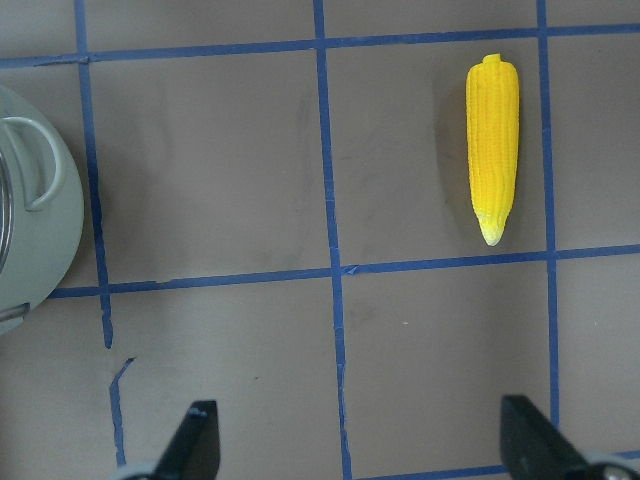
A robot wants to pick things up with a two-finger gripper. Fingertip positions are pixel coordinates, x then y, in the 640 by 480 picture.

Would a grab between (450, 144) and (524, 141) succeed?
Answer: Yes

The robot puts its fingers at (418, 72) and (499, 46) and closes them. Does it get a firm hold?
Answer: No

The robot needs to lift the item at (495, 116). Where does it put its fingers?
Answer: [[450, 146], [522, 149]]

